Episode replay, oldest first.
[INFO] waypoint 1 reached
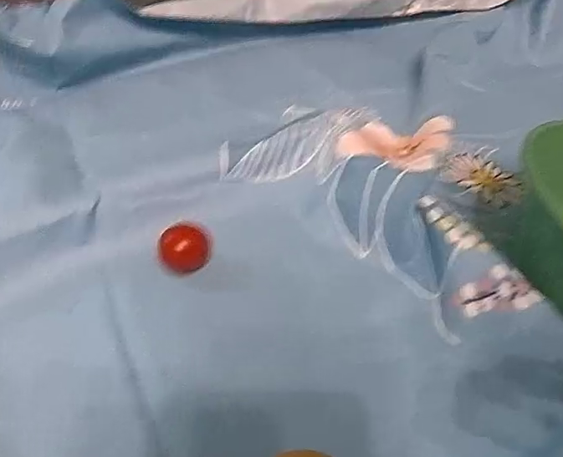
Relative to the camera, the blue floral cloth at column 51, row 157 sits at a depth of 335 mm.
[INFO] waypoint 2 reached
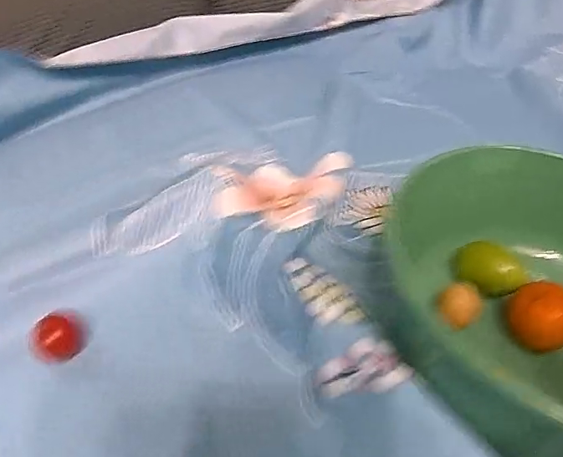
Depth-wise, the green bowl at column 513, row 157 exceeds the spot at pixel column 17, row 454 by 75 mm.
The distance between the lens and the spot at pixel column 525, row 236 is 310 mm.
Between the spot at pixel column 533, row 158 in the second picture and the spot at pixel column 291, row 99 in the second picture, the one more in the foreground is the spot at pixel column 533, row 158 in the second picture.
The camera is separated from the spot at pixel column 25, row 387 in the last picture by 251 mm.
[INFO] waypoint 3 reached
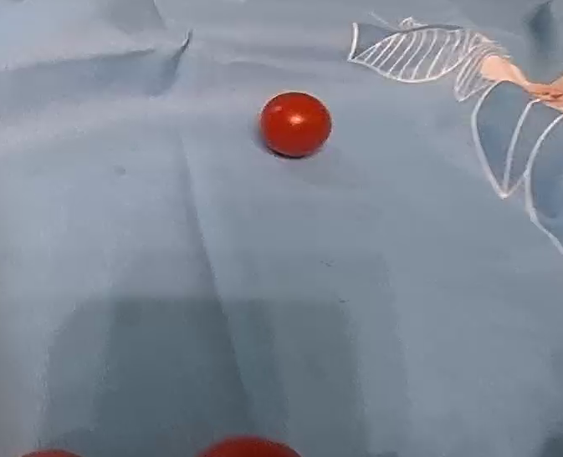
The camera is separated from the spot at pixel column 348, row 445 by 131 mm.
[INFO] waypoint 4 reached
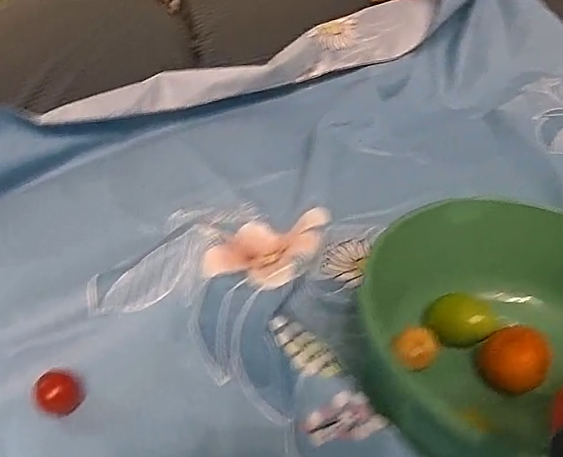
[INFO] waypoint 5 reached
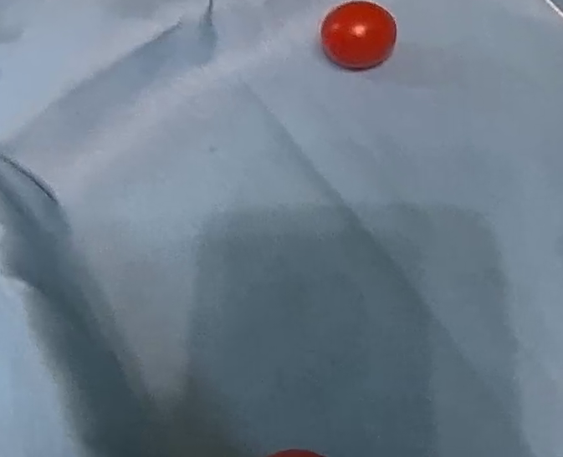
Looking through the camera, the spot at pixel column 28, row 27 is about 224 mm away.
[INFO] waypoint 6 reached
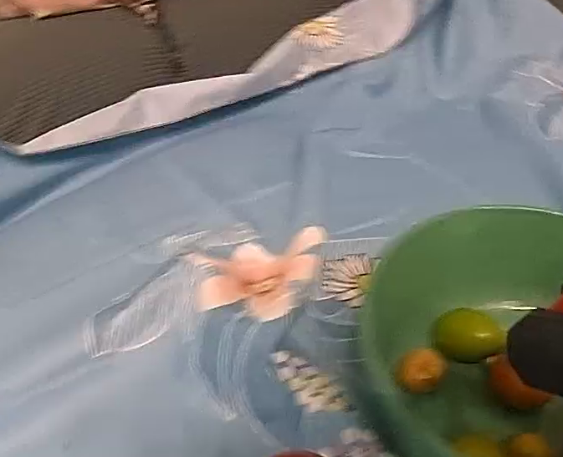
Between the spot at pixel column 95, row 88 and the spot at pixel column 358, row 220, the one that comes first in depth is the spot at pixel column 358, row 220.
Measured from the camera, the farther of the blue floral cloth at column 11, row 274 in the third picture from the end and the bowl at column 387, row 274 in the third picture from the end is the blue floral cloth.
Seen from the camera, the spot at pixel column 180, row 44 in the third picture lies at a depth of 211 mm.
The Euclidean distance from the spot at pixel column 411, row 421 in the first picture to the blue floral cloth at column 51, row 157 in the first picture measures 288 mm.
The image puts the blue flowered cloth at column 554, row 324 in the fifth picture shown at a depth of 125 mm.
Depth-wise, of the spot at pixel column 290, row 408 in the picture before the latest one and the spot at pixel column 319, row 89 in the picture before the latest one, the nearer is the spot at pixel column 290, row 408 in the picture before the latest one.
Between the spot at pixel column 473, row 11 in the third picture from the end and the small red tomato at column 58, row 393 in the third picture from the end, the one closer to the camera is the small red tomato at column 58, row 393 in the third picture from the end.
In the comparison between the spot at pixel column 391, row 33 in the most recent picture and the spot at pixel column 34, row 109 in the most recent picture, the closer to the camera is the spot at pixel column 34, row 109 in the most recent picture.
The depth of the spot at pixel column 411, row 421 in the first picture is 210 mm.
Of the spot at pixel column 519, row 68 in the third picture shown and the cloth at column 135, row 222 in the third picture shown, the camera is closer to the cloth at column 135, row 222 in the third picture shown.
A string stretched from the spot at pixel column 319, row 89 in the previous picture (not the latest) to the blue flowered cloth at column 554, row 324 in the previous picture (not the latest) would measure 118 mm.
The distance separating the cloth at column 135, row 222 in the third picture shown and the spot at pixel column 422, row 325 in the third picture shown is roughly 104 mm.
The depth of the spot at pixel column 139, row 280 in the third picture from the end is 333 mm.
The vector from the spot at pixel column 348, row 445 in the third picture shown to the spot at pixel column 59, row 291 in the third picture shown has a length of 99 mm.
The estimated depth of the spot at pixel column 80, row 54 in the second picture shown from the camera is 502 mm.
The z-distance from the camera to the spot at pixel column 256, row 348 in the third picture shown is 148 mm.
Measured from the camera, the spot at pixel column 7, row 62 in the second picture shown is 450 mm away.
